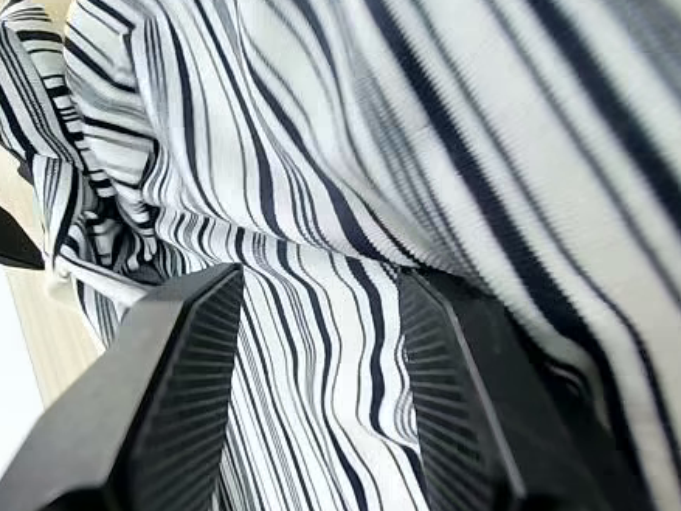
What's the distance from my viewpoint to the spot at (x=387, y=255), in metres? It's roughly 0.096 m from the lens.
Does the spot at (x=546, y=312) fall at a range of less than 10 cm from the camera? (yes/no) Yes.
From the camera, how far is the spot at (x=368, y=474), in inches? 5.7 in from the camera.
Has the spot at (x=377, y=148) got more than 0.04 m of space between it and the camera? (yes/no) Yes.
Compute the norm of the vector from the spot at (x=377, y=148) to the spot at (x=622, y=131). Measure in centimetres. roughly 3.7 cm
